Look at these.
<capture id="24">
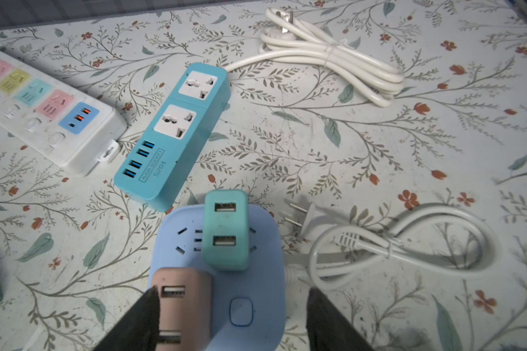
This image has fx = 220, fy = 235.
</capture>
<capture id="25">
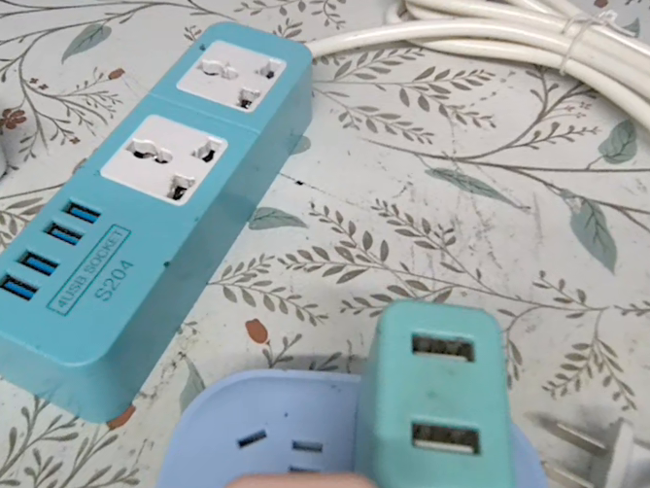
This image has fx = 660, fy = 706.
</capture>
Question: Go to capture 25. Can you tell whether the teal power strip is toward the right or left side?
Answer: left

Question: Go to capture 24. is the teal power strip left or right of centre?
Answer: left

